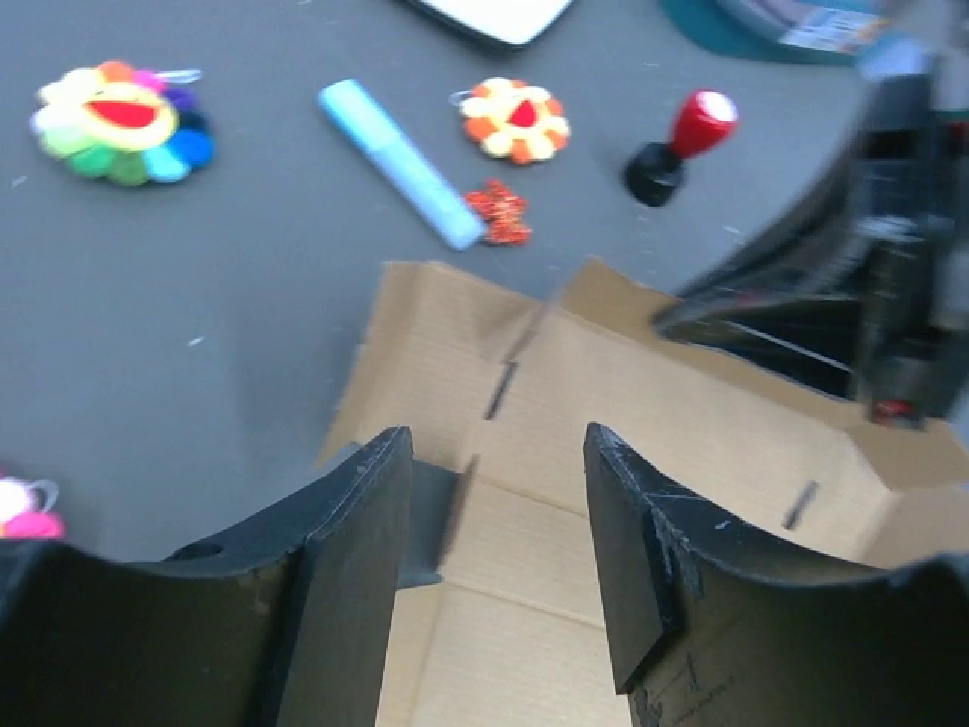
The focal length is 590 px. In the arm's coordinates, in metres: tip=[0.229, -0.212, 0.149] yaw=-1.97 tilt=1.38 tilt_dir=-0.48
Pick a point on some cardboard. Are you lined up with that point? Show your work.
Cardboard: pixel (500, 644)
Where the gripper would land if lowered vertically: (383, 540)
Gap right in the picture ≈ 0.055 m
Gap up in the picture ≈ -0.041 m
Picture right, in the arm's axes = (cos(yaw), sin(yaw)) = (cos(-1.97), sin(-1.97)) = (-0.389, -0.921)
Picture up, in the arm's axes = (-sin(yaw), cos(yaw)) = (0.921, -0.389)
Move = gap right · picture right + gap up · picture up = 0.055 · (-0.389, -0.921) + (-0.041) · (0.921, -0.389) = (-0.059, -0.035) m
New position = tip + move = (0.229, -0.212) + (-0.059, -0.035) = (0.170, -0.247) m
Distance to move = √((-0.059)² + (-0.035)²) = 0.069 m
Lined up (within 0.02 m)? 0.069 ≥ 0.02, so no
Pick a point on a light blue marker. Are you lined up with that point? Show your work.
Light blue marker: pixel (348, 105)
Where the gripper would land if lowered vertically: (383, 540)
Gap right in the picture ≈ -0.046 m
Gap up in the picture ≈ 0.228 m
Picture right, in the arm's axes = (cos(yaw), sin(yaw)) = (cos(-1.97), sin(-1.97)) = (-0.389, -0.921)
Picture up, in the arm's axes = (-sin(yaw), cos(yaw)) = (0.921, -0.389)
Move = gap right · picture right + gap up · picture up = -0.046 · (-0.389, -0.921) + 0.228 · (0.921, -0.389) = (0.228, -0.046) m
New position = tip + move = (0.229, -0.212) + (0.228, -0.046) = (0.457, -0.258) m
Distance to move = √(0.228² + (-0.046)²) = 0.233 m
Lined up (within 0.02 m)? 0.233 ≥ 0.02, so no
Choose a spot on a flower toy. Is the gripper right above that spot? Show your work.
Flower toy: pixel (112, 120)
Where the gripper would land if lowered vertically: (383, 540)
Gap right in the picture ≈ -0.148 m
Gap up in the picture ≈ 0.170 m
Picture right, in the arm's axes = (cos(yaw), sin(yaw)) = (cos(-1.97), sin(-1.97)) = (-0.389, -0.921)
Picture up, in the arm's axes = (-sin(yaw), cos(yaw)) = (0.921, -0.389)
Move = gap right · picture right + gap up · picture up = -0.148 · (-0.389, -0.921) + 0.170 · (0.921, -0.389) = (0.214, 0.070) m
New position = tip + move = (0.229, -0.212) + (0.214, 0.070) = (0.443, -0.142) m
Distance to move = √(0.214² + 0.070²) = 0.225 m
Lined up (within 0.02 m)? 0.225 ≥ 0.02, so no
